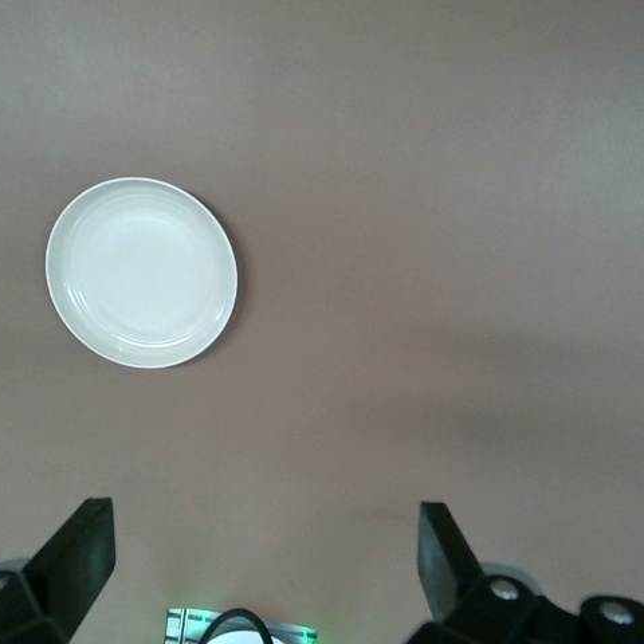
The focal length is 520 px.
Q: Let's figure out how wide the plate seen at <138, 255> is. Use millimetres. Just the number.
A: 199
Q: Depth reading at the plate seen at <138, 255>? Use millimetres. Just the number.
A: 546
